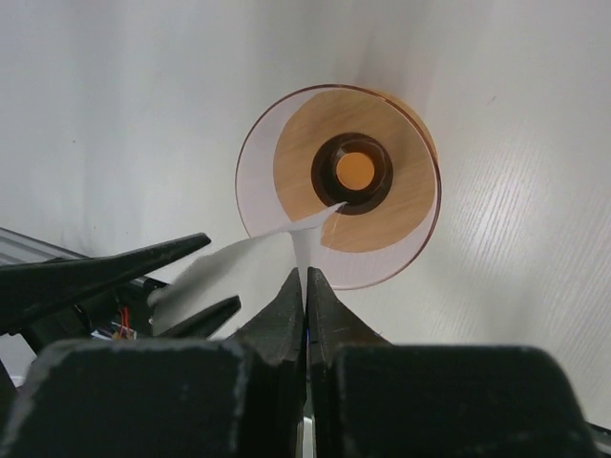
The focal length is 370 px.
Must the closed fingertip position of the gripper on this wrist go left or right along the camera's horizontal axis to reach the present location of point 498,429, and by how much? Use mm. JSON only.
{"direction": "right", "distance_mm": 16}

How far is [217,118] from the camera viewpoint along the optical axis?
1.425ft

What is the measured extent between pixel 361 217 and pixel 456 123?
6.61 inches

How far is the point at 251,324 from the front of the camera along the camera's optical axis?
8.8 cm

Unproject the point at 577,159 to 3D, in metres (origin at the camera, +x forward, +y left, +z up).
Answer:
(0.350, -0.253, 0.068)

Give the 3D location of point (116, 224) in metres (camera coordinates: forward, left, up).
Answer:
(0.519, 0.270, 0.010)

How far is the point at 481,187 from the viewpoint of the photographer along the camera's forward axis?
0.380m

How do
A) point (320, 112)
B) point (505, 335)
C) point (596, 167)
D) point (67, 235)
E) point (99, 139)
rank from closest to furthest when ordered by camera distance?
point (320, 112) → point (596, 167) → point (505, 335) → point (99, 139) → point (67, 235)

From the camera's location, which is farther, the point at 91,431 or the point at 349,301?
the point at 349,301

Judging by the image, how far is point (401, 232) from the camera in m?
0.277

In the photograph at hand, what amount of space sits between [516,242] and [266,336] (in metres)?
0.381

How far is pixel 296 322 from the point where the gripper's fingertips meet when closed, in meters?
0.060

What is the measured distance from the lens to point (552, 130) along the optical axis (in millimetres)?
348

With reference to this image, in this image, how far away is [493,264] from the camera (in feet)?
1.312

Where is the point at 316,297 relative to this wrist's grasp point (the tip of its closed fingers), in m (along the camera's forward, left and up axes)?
(-0.043, -0.003, -0.002)

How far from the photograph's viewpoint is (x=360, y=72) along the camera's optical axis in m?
0.378

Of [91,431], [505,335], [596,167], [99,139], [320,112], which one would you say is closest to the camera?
[91,431]

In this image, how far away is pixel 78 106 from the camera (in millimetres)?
480

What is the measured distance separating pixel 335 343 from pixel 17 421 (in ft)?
0.177

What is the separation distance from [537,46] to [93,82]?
495 mm

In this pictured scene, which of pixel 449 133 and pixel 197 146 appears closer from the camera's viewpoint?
pixel 449 133

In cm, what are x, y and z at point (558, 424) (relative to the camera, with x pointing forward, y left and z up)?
(2.9, -1.9, -1.5)

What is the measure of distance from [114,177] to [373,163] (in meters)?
0.378

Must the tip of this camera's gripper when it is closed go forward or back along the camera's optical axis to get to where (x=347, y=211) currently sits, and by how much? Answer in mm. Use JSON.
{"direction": "forward", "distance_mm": 137}

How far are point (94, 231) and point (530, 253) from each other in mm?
562

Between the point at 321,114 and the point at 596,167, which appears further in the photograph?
the point at 596,167

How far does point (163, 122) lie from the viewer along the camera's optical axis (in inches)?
17.87
